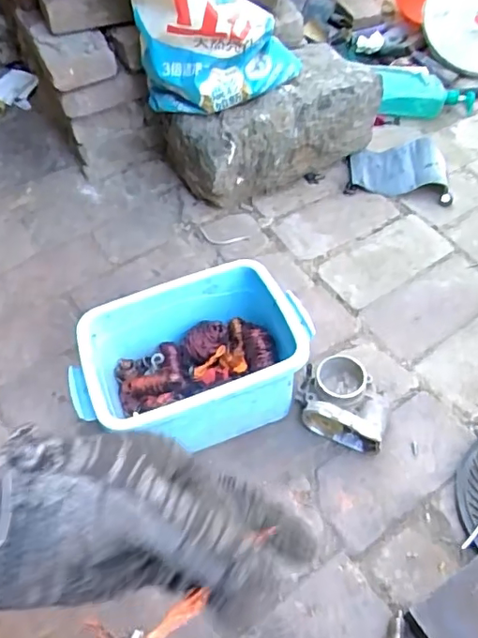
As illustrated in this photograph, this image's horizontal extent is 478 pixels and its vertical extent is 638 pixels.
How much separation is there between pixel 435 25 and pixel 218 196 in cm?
67.1

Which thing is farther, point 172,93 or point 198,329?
point 172,93

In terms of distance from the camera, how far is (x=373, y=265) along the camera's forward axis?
925 millimetres

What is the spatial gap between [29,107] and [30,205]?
0.308 metres

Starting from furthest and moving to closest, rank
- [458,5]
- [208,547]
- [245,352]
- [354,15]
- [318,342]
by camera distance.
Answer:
[354,15], [458,5], [318,342], [245,352], [208,547]

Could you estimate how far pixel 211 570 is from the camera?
224 millimetres

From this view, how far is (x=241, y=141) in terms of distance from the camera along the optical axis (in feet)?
2.949

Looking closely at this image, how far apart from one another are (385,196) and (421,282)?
20.6cm

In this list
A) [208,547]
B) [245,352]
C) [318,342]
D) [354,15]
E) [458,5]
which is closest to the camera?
[208,547]

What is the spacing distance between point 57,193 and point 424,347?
74.8 cm

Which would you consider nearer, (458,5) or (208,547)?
(208,547)

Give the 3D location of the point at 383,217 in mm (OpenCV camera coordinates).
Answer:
(259, -182, 985)

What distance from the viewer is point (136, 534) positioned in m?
0.218

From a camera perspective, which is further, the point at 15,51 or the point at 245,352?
the point at 15,51

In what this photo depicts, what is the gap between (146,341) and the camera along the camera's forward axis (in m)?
0.787

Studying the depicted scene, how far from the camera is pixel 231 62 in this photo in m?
0.847

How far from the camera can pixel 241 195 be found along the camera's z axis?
3.242 ft

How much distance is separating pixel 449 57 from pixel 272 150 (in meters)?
0.566

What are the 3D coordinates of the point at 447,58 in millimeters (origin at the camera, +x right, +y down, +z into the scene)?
(460, -574, 1206)

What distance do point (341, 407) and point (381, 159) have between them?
557 mm

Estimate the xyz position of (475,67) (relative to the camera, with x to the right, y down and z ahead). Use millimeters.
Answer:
(517, -550, 1195)

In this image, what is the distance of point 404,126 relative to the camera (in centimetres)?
114.4

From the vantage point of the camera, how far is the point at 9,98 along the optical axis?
1258mm
